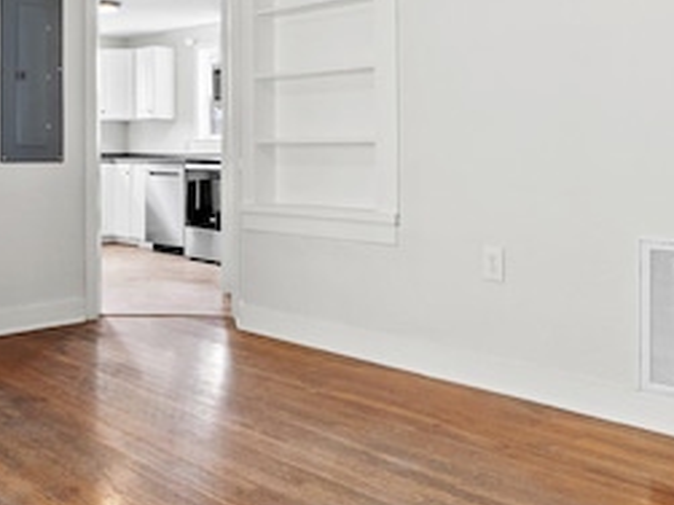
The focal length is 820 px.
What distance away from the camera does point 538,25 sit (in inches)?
135

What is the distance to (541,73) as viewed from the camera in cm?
344

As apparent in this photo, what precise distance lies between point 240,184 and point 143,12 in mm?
3897

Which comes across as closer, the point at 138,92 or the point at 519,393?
the point at 519,393

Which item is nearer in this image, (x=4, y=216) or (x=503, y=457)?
(x=503, y=457)

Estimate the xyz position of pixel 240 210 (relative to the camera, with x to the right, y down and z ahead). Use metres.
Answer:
(-0.56, -0.24, 4.57)

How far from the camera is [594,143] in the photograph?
3321 millimetres

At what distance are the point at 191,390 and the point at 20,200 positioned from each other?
1750mm

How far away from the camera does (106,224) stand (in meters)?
8.76

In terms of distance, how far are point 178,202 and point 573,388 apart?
16.8ft

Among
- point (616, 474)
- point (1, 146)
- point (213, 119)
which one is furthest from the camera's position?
point (213, 119)

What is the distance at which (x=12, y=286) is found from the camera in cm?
441

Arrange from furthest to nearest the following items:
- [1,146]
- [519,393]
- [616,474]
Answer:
[1,146]
[519,393]
[616,474]

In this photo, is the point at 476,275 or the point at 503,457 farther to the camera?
the point at 476,275

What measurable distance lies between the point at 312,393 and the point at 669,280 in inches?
54.4

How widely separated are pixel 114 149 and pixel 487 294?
22.6 ft

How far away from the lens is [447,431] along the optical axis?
10.3ft

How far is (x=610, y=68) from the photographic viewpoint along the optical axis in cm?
325

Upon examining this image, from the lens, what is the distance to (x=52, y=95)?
4.51 metres

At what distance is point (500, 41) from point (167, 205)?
5.06 m

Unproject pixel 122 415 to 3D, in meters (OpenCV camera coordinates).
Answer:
(-0.82, 0.61, 3.08)

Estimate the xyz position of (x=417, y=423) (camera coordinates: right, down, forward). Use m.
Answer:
(0.27, 0.61, 3.20)

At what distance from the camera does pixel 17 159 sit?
4.38 meters
